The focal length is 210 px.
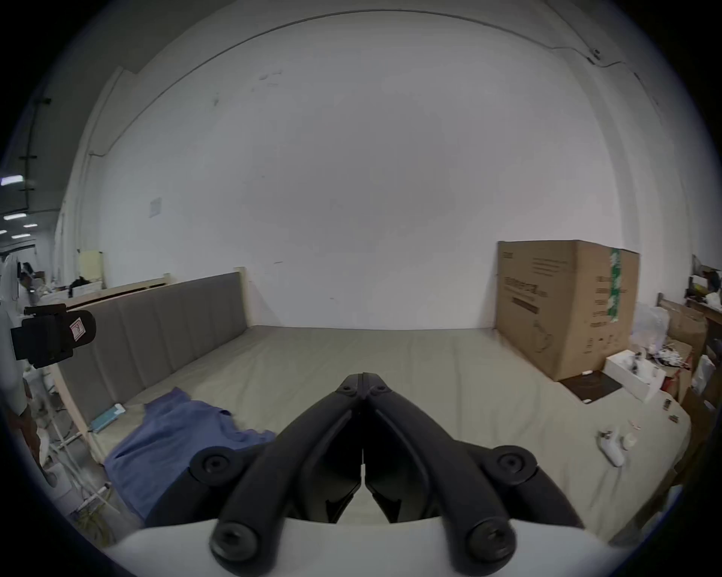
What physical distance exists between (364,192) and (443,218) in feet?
1.433

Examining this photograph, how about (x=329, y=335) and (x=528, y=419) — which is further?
(x=329, y=335)

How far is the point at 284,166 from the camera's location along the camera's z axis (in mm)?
1072

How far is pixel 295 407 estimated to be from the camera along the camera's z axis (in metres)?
0.533

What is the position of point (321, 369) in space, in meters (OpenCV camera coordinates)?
(-0.148, 0.298, 0.751)

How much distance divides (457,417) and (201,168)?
6.582ft

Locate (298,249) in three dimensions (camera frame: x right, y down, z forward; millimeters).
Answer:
(-348, -221, 1151)

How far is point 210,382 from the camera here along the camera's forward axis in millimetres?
602

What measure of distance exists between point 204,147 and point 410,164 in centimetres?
151.1

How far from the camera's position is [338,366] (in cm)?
77.1

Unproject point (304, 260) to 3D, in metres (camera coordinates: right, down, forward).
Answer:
(-0.318, -0.157, 1.159)

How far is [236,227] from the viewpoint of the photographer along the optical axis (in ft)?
3.849

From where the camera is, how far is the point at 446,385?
610mm

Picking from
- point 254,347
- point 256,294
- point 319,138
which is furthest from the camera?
point 256,294

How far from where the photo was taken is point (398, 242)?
108.1 cm

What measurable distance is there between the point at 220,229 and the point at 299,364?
1.064m

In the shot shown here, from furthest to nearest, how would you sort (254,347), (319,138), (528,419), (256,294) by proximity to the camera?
(256,294) > (319,138) > (254,347) > (528,419)

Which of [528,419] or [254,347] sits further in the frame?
[254,347]

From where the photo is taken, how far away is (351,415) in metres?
0.079

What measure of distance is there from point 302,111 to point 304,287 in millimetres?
1111

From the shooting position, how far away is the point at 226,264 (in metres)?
1.227

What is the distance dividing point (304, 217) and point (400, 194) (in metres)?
0.537

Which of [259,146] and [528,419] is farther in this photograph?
[259,146]
